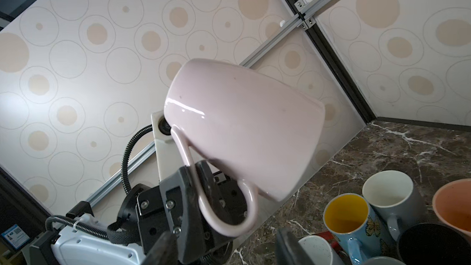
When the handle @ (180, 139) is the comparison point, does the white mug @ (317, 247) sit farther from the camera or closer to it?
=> farther
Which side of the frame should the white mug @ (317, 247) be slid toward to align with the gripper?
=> left
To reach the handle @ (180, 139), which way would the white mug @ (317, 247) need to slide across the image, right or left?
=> left
